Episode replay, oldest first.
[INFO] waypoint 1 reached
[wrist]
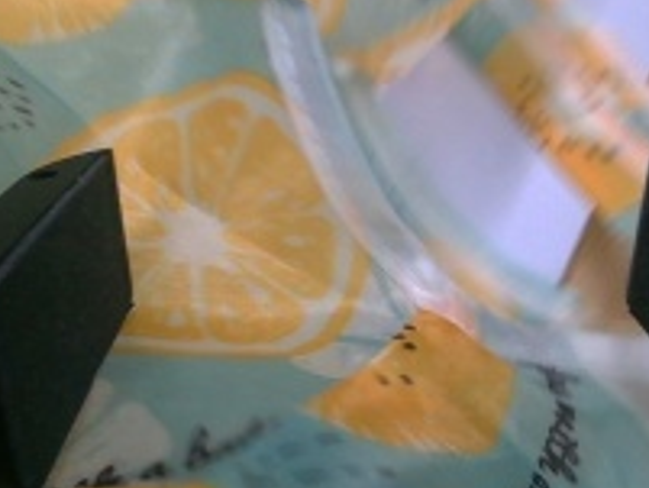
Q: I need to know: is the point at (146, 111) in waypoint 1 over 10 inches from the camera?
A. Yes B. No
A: B
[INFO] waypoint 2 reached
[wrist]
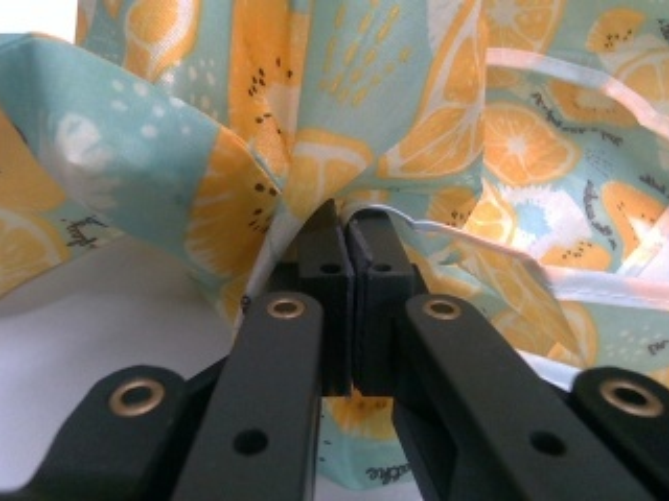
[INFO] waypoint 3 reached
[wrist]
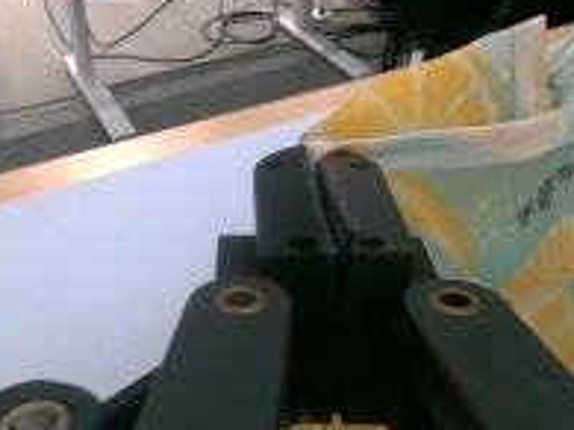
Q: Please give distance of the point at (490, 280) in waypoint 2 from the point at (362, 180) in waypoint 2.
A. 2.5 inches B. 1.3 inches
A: A
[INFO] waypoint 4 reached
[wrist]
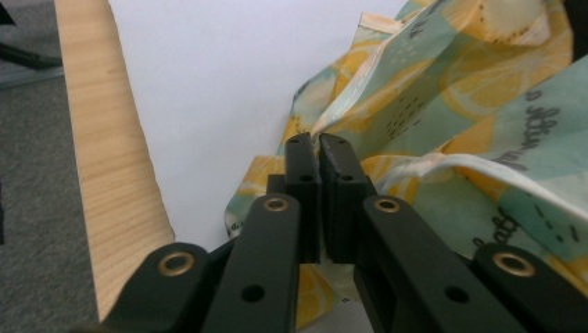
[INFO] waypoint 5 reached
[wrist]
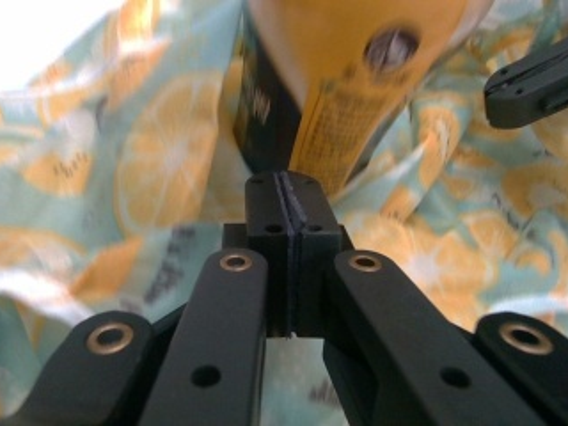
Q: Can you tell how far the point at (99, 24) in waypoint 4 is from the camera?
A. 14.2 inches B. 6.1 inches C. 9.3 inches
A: C
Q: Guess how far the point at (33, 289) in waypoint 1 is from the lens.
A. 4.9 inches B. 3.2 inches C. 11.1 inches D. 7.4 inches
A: B
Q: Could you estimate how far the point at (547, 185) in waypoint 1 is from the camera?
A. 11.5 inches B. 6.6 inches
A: B
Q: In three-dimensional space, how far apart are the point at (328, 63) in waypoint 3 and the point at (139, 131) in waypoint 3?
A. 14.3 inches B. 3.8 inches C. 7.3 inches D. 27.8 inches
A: D
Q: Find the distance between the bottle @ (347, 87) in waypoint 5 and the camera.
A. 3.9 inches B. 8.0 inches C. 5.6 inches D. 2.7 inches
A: A
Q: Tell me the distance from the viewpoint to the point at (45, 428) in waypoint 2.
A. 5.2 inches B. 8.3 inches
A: A
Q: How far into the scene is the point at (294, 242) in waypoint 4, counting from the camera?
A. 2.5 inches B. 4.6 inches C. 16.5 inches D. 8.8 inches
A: A
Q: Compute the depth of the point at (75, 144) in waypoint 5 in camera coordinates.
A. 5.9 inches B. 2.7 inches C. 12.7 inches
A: A
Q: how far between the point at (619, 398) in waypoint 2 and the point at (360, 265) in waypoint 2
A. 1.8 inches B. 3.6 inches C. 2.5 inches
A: A
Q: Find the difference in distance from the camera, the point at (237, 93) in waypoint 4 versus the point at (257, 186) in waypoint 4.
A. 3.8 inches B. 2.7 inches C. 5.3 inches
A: B
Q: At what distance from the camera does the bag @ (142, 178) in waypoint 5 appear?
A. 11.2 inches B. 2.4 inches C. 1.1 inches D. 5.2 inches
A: D
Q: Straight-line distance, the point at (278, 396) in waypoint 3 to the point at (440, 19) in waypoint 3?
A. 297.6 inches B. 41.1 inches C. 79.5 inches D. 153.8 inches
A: C
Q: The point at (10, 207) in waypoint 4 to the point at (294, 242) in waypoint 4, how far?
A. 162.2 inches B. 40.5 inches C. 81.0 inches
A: B
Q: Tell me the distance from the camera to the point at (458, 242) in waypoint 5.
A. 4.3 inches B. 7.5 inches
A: B
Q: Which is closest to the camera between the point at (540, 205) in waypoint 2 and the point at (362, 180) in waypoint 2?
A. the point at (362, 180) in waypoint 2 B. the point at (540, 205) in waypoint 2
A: A
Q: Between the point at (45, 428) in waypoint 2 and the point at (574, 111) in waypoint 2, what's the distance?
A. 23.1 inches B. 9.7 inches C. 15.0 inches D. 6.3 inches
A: B
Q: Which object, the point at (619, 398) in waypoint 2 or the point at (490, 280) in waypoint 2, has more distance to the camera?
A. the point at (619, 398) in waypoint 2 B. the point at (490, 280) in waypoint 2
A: B
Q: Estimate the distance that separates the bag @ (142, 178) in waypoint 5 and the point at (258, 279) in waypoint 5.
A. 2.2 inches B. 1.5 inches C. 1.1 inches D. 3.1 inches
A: D
